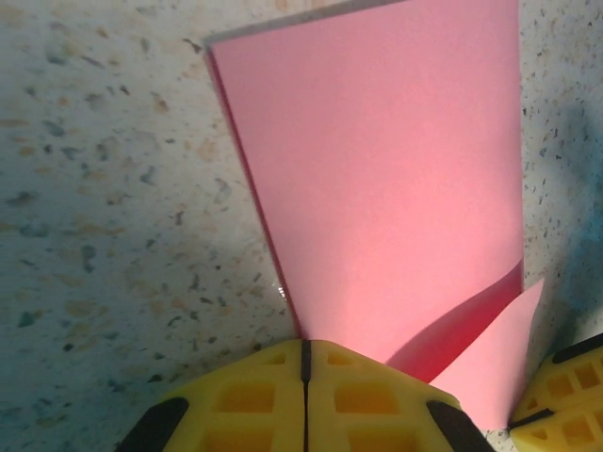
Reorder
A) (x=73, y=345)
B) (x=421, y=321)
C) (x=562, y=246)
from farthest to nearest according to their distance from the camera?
(x=562, y=246) > (x=421, y=321) > (x=73, y=345)

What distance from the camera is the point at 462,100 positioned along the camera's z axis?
0.107 metres

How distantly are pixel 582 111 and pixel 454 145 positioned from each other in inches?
3.03

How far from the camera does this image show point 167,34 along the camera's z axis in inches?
2.54

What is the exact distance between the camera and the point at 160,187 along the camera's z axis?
69 mm

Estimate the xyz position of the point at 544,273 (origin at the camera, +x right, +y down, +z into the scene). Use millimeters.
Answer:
(103, 20, 154)

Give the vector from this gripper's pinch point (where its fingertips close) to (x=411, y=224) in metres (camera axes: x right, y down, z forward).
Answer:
(0.031, -0.035, 0.014)

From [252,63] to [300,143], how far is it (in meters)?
0.019

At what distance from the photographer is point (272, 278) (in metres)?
0.086

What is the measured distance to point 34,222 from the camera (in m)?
0.060

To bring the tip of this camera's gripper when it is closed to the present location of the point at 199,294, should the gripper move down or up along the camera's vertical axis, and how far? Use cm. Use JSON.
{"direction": "up", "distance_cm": 2.0}

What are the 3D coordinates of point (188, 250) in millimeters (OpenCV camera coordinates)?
(-23, 5, 75)

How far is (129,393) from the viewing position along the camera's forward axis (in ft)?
0.243

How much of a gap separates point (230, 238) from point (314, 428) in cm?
4.0

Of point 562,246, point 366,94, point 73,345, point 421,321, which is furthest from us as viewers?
point 562,246

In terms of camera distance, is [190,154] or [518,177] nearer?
[190,154]

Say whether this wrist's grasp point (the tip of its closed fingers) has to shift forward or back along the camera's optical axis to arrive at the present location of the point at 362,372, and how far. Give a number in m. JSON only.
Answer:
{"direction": "back", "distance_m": 0.021}

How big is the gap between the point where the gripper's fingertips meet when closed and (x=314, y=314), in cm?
1.2

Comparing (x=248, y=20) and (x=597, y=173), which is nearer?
(x=248, y=20)

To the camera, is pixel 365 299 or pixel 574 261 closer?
pixel 365 299

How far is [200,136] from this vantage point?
0.071 meters

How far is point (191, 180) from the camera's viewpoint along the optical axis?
72 millimetres

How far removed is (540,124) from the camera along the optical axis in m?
0.130

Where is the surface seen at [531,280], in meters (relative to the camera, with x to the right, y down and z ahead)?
(0.095, 0.022, 0.150)

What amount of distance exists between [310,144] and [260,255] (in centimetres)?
2.8

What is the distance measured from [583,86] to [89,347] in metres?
0.182

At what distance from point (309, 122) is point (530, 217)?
10.5 centimetres
